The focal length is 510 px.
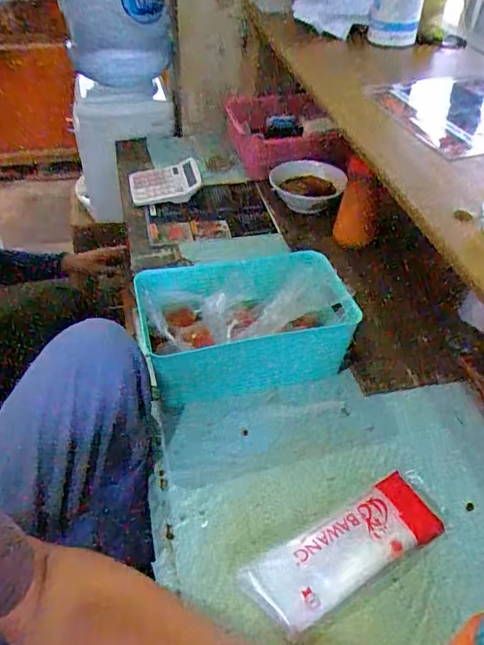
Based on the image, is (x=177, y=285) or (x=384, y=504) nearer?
(x=384, y=504)

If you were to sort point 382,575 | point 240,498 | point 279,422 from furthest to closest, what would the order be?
point 279,422 > point 240,498 > point 382,575

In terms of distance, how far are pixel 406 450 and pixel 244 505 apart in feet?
0.734

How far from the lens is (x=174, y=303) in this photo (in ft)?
2.298

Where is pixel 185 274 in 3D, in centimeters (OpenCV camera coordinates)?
(-7.6, -6.4, 67.4)

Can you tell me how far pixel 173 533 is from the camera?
1.783 ft

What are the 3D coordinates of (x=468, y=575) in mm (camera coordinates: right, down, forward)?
(239, 266, 534)

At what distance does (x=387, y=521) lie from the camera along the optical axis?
1.827 feet

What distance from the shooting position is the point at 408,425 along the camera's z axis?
67.1 cm

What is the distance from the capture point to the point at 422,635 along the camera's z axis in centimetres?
48.9

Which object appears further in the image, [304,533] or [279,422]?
[279,422]

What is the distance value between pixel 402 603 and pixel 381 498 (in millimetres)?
105

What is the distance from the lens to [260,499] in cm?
57.9

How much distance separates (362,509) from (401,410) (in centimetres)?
17.5

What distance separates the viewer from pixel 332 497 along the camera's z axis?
58.7cm

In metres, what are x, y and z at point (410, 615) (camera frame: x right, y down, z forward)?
(0.167, 0.290, 0.501)

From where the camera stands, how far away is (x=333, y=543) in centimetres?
53.3

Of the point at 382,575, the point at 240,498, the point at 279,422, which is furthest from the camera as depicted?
the point at 279,422

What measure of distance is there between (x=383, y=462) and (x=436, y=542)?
108 millimetres

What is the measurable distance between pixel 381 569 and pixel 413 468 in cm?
14.3

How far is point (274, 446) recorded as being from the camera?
2.068 ft

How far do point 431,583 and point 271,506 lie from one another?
0.182m

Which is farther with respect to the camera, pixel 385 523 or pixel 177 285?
pixel 177 285
